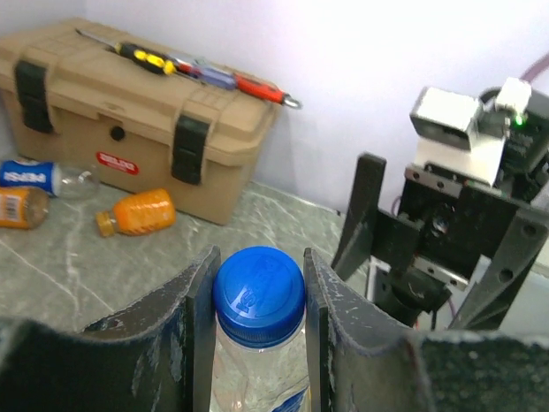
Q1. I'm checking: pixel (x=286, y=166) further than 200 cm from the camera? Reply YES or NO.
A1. NO

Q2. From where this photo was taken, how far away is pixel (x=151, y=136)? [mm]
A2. 582 mm

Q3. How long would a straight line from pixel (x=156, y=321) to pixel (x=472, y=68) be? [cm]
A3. 73.6 cm

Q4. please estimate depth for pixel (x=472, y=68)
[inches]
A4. 25.8 in

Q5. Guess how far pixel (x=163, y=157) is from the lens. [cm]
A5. 61.9 cm

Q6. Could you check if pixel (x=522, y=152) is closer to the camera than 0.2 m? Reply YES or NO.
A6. NO

